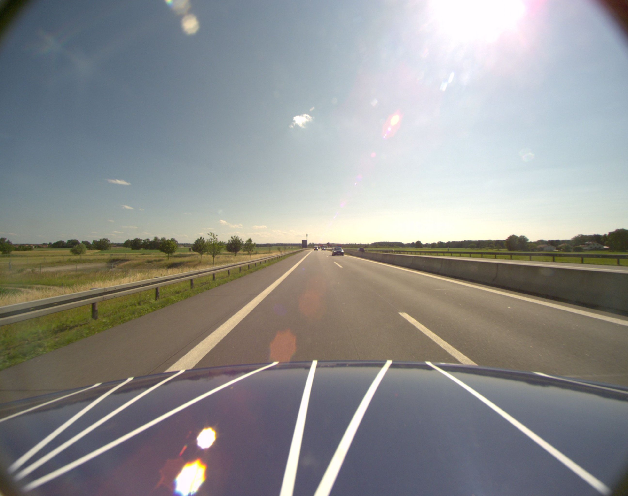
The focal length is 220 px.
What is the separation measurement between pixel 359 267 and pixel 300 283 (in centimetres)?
840

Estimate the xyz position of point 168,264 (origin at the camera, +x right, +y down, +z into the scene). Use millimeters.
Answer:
(-32209, 3004, 48365)

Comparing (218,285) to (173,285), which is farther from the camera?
(218,285)

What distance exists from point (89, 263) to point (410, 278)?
82.9 metres

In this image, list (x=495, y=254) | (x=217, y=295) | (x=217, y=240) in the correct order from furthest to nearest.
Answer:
(x=217, y=240) > (x=495, y=254) > (x=217, y=295)

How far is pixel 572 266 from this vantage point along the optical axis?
1561 centimetres

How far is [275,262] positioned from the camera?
24053 millimetres

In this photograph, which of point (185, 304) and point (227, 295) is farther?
point (227, 295)

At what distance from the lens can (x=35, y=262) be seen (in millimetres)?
50134

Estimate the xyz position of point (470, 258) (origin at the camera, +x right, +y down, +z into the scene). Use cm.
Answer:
(1840, 98, 2608)

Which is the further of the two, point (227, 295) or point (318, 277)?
point (318, 277)

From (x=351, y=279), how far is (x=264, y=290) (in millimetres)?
4536

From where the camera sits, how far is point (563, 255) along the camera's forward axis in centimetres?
1771

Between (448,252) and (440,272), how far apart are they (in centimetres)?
2558

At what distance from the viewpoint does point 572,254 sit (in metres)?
17.1

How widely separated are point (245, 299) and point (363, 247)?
57866 millimetres

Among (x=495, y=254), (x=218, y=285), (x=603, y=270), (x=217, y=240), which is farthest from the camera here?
(x=217, y=240)

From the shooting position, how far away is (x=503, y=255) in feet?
77.0

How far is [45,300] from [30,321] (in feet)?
25.7

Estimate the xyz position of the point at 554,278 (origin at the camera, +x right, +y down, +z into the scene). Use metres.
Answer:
(6.51, 0.77, 6.00)

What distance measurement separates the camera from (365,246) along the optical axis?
62915 mm

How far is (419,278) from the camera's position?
10.8 m

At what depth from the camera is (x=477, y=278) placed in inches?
347
